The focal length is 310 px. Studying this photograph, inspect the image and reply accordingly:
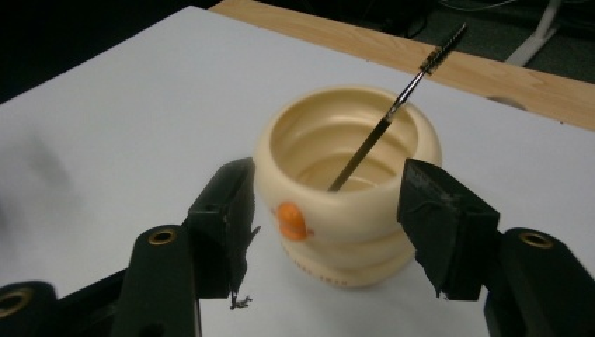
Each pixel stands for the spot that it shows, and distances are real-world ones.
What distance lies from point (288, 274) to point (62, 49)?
0.599m

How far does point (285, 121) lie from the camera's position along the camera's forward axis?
0.186 m

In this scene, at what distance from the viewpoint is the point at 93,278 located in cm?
24.4

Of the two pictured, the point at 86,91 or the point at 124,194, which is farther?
the point at 86,91

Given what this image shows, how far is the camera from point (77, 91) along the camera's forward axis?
43.7cm

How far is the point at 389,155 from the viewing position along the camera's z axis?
0.700 feet

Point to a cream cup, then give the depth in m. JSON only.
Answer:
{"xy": [347, 204], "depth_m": 0.139}

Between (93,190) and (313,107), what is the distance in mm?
251

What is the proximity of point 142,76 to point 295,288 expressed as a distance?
0.381 metres

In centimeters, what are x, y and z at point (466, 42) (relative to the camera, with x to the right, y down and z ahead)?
(76.8, -56.8, 137.2)

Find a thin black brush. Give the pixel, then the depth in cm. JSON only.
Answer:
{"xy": [392, 106], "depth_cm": 17.6}

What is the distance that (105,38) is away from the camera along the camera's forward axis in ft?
1.872

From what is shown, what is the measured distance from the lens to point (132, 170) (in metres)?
0.315

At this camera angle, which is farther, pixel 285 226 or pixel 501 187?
pixel 501 187

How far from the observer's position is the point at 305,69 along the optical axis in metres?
0.380

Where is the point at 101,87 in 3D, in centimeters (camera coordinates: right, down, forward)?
(-28.0, -11.5, 43.4)

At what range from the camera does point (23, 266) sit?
263mm

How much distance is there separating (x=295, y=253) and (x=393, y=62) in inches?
11.95

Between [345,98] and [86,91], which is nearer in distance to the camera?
[345,98]
